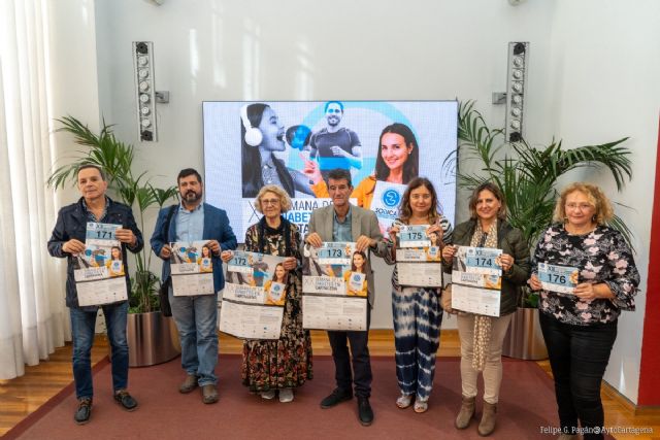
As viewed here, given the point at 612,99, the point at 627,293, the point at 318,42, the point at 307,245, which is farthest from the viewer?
the point at 318,42

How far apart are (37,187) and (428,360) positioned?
11.5 feet

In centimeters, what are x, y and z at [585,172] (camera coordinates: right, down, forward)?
(213, -40, 387)

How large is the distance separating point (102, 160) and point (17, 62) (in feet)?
3.17

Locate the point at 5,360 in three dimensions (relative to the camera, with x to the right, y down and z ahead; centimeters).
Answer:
(-250, 108, 357)

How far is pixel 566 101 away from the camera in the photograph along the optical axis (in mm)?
4289

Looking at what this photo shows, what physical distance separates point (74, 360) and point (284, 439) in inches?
56.3

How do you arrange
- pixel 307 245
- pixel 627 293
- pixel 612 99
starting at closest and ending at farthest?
pixel 627 293, pixel 307 245, pixel 612 99

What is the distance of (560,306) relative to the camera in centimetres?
234

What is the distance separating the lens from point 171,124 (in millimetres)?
4594

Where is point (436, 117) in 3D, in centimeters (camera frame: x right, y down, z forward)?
(105, -100, 454)

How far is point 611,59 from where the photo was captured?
3.54 m

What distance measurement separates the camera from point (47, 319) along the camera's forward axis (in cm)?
407

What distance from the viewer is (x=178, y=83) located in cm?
455

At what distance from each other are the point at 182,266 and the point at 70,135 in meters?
2.09

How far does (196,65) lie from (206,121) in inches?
21.9

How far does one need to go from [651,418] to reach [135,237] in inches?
140

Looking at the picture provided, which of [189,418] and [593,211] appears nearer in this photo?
[593,211]

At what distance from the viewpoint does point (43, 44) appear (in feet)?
13.4

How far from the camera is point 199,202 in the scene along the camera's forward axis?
3199 mm

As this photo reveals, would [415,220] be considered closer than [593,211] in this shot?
No

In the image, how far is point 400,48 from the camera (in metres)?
4.53

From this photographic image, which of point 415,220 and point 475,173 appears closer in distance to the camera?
point 415,220
